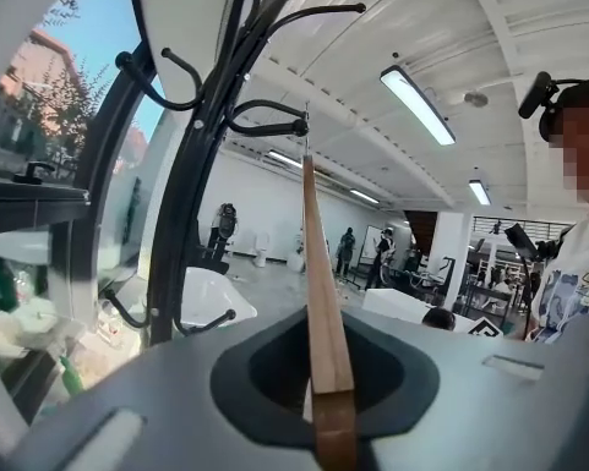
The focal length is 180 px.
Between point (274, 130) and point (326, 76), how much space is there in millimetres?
2124

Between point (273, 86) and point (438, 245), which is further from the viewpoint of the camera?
point (438, 245)

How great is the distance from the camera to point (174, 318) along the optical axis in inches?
9.41

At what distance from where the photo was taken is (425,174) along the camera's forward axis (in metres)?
2.953

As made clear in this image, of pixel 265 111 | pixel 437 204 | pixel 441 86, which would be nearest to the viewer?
pixel 441 86

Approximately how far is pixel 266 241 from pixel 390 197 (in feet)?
12.182

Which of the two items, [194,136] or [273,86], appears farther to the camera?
[273,86]

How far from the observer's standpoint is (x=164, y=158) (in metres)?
1.348

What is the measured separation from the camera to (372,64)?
119.6 cm

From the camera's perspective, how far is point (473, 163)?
6.435ft

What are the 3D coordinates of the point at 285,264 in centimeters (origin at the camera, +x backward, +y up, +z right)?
(-526.3, -83.5, -24.9)

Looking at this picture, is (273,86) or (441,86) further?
(273,86)

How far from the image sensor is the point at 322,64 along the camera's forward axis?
139.9cm

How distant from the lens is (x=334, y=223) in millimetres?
5112

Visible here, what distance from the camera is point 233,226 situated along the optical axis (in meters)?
3.730

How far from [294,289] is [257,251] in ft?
5.242

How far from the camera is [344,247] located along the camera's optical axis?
16.503 ft

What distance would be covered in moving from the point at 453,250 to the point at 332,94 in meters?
4.908

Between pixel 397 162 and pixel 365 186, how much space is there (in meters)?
1.800

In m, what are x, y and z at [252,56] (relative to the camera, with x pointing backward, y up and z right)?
(-0.199, 0.256, -0.070)

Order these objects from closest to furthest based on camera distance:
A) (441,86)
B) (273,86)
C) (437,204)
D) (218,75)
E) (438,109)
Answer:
(218,75)
(441,86)
(438,109)
(273,86)
(437,204)

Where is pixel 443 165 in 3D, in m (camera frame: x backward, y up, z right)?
(-2.444, 1.183, 2.562)

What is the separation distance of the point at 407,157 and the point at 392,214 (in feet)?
11.437
